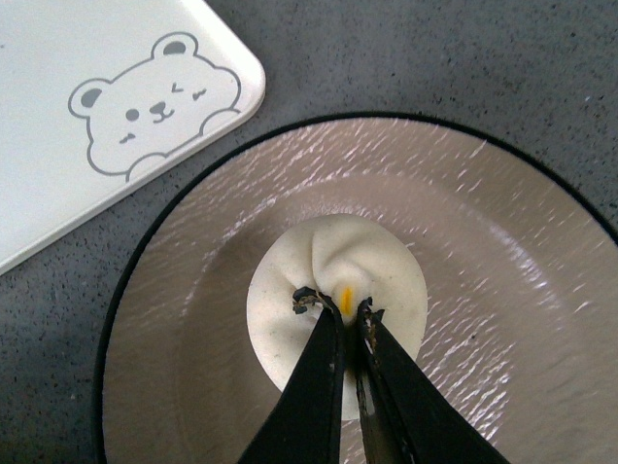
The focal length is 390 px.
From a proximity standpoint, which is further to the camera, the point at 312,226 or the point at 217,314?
the point at 217,314

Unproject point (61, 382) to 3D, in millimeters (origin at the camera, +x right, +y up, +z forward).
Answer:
(-129, -79, 199)

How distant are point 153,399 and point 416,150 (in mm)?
158

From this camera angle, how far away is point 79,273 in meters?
0.222

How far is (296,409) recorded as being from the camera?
64 millimetres

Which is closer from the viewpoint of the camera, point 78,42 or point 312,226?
point 312,226

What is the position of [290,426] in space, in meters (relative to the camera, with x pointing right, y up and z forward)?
(-0.003, -0.031, 0.061)

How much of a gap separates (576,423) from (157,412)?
6.37 inches

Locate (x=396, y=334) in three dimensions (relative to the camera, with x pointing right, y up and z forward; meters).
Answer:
(0.023, -0.027, 0.102)

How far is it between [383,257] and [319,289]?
0.067 feet

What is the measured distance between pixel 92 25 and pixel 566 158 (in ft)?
1.173

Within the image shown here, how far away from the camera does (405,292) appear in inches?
4.18

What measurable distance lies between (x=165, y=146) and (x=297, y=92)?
94 millimetres

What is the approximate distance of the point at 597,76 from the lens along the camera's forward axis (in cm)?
24.8

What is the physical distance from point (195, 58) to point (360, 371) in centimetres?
26.9

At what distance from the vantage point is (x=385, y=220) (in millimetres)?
189

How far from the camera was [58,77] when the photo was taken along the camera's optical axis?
29.0 cm

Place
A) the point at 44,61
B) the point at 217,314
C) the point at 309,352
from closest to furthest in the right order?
the point at 309,352 < the point at 217,314 < the point at 44,61

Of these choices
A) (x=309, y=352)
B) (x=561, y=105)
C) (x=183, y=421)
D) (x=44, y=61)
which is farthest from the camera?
(x=44, y=61)

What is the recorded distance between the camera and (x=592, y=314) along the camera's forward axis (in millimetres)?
153

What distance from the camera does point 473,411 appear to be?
15.6 cm

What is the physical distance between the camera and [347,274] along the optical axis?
0.098 metres

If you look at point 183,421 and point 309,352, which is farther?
point 183,421
